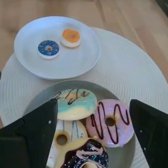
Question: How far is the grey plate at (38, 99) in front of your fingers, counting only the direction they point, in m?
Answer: 0.148 m ahead.

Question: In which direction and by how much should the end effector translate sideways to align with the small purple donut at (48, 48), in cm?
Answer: For the small purple donut at (48, 48): 8.2 cm left.

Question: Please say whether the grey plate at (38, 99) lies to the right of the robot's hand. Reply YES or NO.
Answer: NO

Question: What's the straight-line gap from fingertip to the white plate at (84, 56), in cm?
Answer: Close to 26.1 cm.

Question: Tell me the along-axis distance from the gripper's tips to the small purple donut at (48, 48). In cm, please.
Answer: Around 25.2 cm to go.

